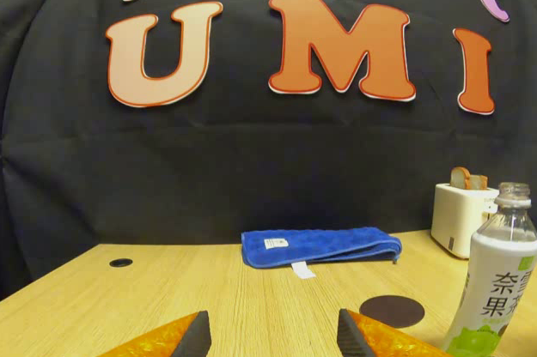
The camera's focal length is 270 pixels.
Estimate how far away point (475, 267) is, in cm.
15.8
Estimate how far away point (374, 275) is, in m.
0.483
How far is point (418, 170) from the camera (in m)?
0.644
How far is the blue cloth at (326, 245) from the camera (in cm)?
60.3
